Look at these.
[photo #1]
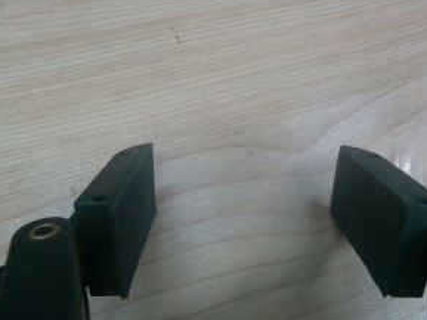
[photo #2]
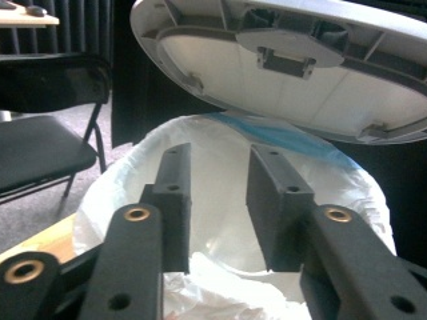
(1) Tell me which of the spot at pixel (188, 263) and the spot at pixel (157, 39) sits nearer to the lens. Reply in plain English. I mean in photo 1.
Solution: Looks like the spot at pixel (188, 263).
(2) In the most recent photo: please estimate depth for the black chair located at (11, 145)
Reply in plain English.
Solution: Estimated at 82.9 centimetres.
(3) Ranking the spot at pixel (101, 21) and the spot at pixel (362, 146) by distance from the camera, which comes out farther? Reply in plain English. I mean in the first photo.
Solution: The spot at pixel (101, 21) is further.
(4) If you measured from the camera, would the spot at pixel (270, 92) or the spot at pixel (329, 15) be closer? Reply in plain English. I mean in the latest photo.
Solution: The closer one is the spot at pixel (329, 15).
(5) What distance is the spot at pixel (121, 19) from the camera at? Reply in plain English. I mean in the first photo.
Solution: Approximately 15.1 centimetres.
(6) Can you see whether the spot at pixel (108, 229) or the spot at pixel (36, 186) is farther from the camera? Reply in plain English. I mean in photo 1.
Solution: That would be the spot at pixel (36, 186).
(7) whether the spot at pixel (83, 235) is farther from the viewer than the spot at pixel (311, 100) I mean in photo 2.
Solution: no
